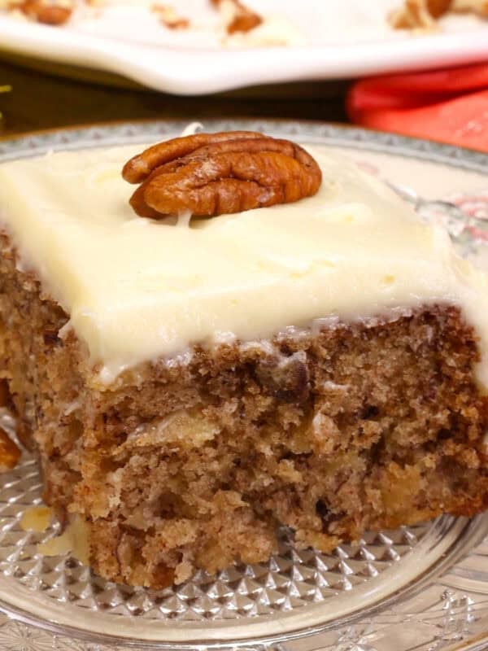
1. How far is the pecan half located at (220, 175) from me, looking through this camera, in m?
Roughly 0.197 metres.
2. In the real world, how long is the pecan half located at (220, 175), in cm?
Roughly 2.9 centimetres.
